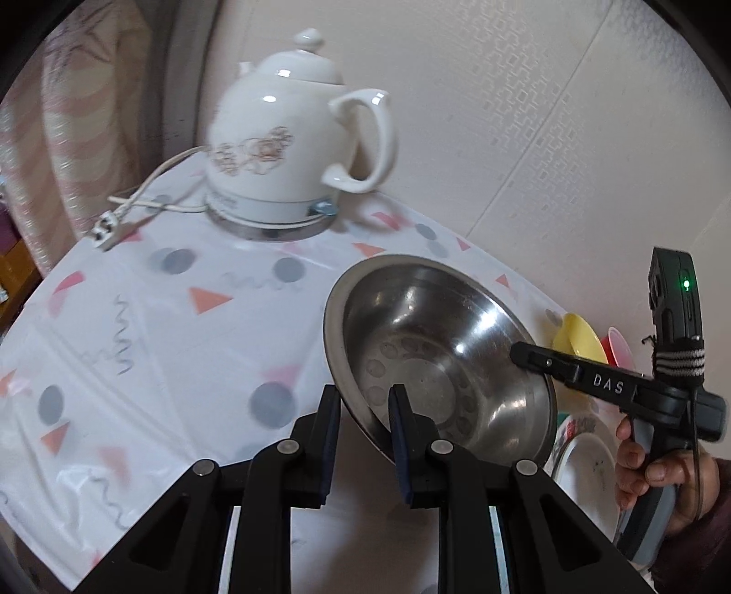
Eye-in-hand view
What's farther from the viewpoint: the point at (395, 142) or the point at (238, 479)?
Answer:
point at (395, 142)
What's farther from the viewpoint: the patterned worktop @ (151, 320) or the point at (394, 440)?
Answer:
patterned worktop @ (151, 320)
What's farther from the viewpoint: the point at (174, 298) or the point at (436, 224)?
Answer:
point at (436, 224)
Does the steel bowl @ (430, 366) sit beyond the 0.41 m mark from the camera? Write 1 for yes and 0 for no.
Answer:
0
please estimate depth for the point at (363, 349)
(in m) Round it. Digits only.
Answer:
0.19
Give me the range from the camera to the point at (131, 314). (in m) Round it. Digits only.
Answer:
0.16
